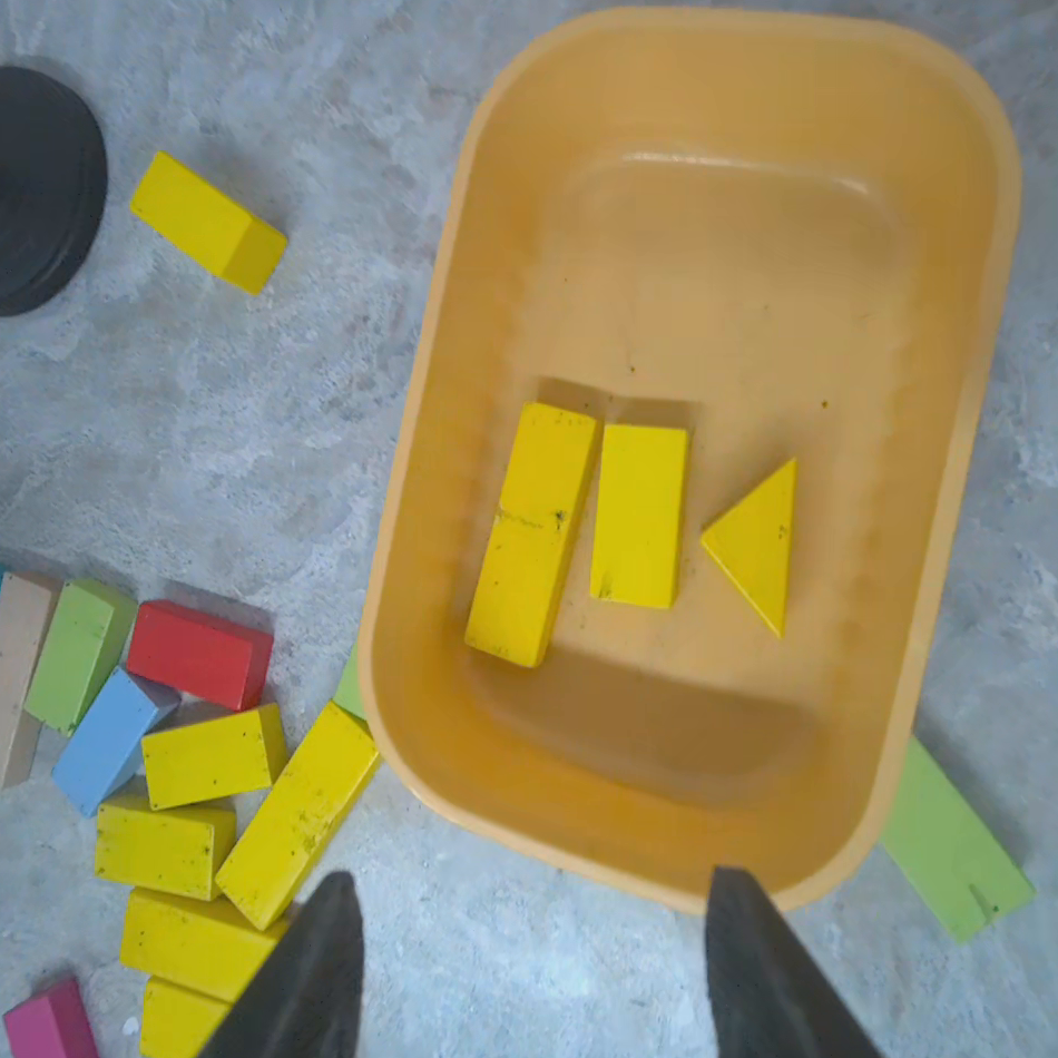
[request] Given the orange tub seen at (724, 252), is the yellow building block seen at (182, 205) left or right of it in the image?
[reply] left
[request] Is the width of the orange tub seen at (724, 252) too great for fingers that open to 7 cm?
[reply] yes
